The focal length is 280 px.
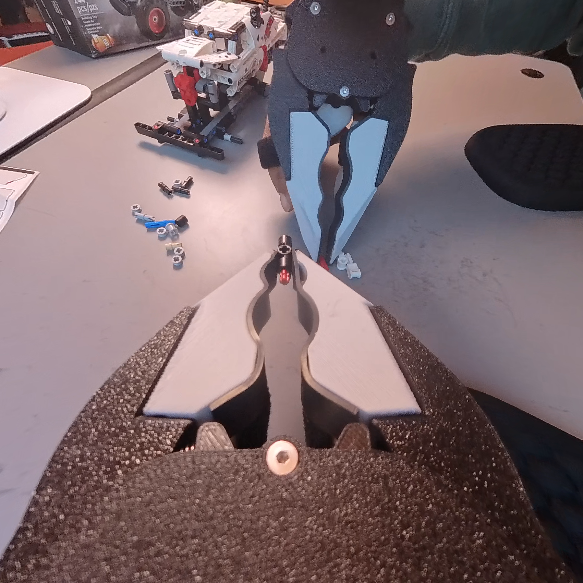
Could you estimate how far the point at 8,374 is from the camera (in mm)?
164

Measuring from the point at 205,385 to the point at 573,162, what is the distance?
402mm

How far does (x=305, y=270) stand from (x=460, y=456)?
0.079 meters

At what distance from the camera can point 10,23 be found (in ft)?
4.490

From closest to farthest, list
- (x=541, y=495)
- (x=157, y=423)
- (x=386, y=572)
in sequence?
1. (x=386, y=572)
2. (x=157, y=423)
3. (x=541, y=495)

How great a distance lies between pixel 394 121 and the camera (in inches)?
6.89

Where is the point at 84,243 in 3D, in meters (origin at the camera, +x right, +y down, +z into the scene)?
(-0.164, -0.039, 0.216)

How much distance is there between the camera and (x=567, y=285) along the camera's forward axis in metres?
0.222

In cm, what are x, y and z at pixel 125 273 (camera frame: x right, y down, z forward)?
(-12.3, -1.4, 20.4)

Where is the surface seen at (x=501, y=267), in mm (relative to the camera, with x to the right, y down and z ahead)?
(173, -21, 228)

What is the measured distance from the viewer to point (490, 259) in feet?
0.761

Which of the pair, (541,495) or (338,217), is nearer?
(541,495)

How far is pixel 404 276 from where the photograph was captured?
218 mm

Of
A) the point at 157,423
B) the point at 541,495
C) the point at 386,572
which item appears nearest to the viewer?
the point at 386,572

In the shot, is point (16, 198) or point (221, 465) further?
point (16, 198)

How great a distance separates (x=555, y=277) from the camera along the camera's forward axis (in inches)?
8.89

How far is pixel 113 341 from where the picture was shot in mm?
178

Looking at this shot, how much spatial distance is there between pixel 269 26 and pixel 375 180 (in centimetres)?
23.5

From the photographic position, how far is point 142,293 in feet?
0.646

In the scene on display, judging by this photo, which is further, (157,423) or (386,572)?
(157,423)

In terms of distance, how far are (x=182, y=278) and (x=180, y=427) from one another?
0.524 ft

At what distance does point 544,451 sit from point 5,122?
0.524 metres

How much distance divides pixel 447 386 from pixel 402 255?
0.573 ft
